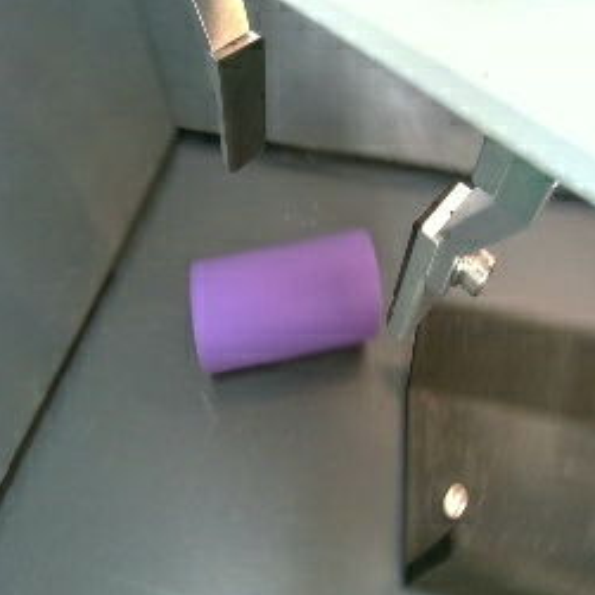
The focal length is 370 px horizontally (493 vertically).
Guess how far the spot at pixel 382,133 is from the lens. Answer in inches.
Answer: around 11.8 inches
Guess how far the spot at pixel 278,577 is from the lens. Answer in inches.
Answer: around 7.0 inches
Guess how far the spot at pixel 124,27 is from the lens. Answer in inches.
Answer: around 11.6 inches
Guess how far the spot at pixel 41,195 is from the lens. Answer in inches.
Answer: around 8.9 inches
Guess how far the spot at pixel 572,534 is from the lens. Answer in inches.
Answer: around 7.1 inches
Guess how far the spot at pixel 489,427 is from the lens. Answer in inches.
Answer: around 8.0 inches
